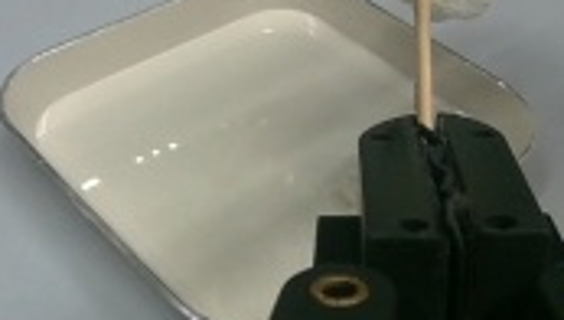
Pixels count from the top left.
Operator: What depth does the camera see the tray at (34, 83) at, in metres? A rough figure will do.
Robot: 0.27 metres
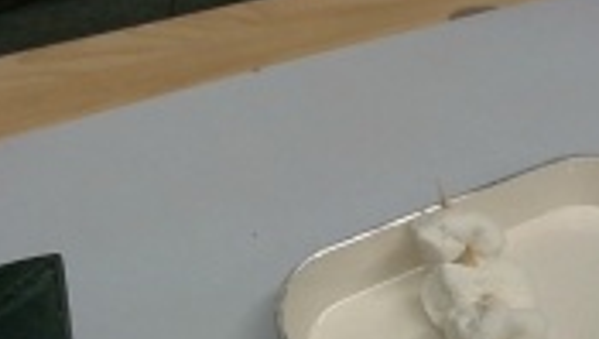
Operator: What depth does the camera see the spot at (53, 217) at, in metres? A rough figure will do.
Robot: 0.26 metres
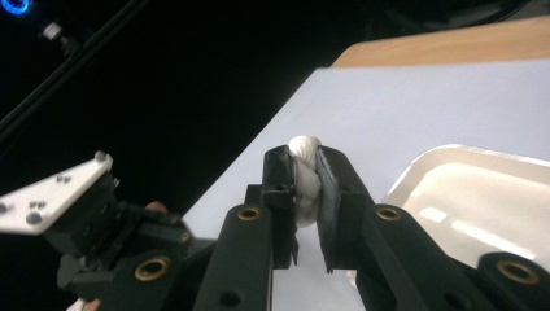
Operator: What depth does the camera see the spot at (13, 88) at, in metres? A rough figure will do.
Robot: 0.86 metres
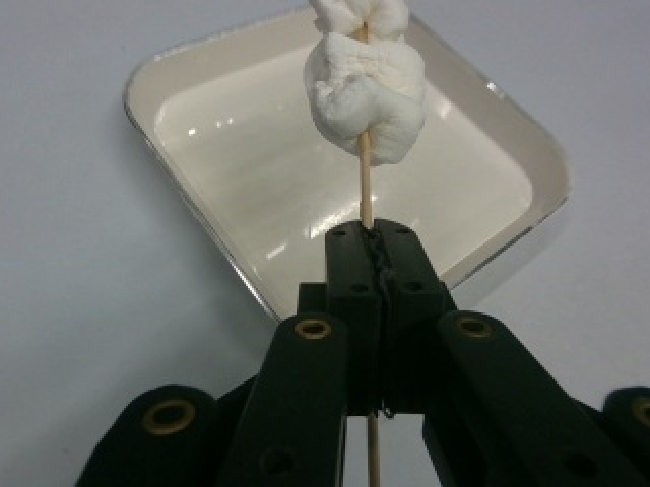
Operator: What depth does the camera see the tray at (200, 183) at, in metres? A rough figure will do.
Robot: 0.18 metres
